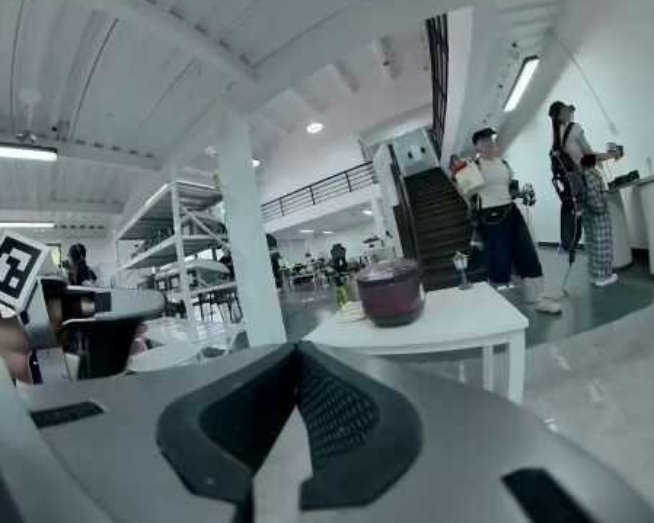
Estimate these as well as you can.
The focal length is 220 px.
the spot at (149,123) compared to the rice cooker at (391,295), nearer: The rice cooker at (391,295)
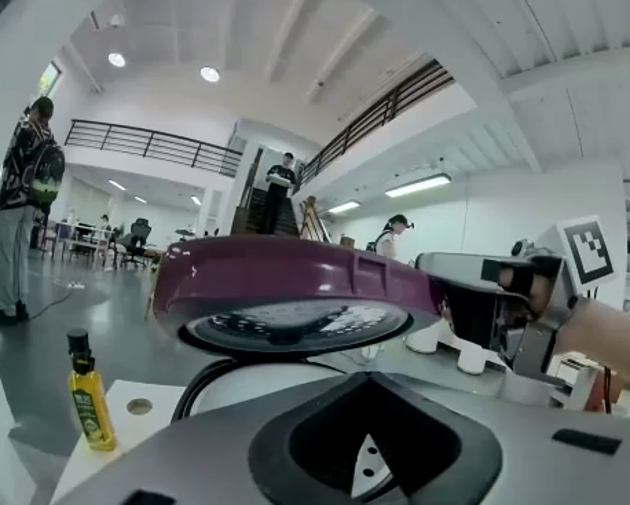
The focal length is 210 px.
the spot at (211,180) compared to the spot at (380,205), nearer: The spot at (380,205)
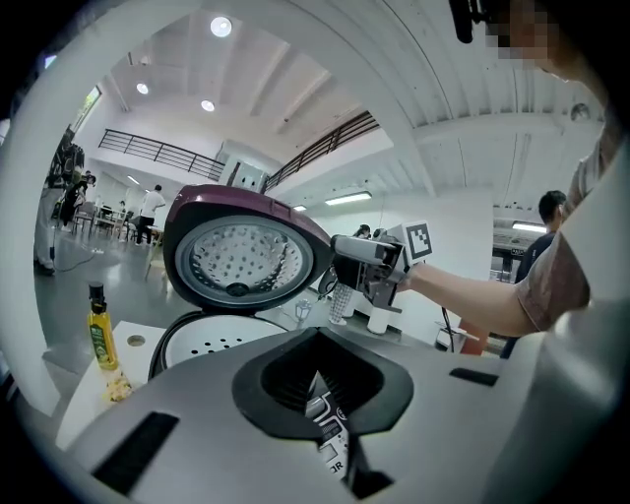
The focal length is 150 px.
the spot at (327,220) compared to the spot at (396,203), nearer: The spot at (396,203)
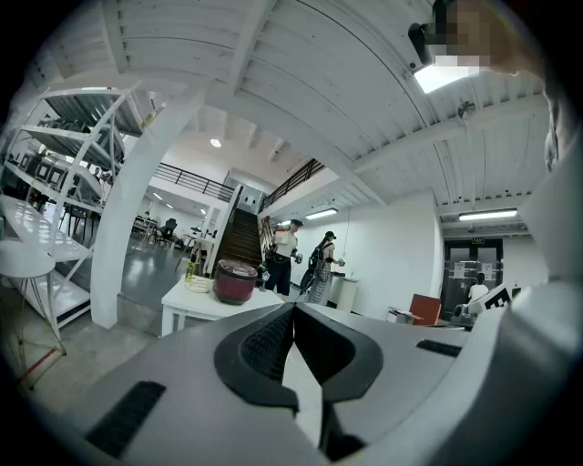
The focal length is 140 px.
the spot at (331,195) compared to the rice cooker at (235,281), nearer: The rice cooker at (235,281)
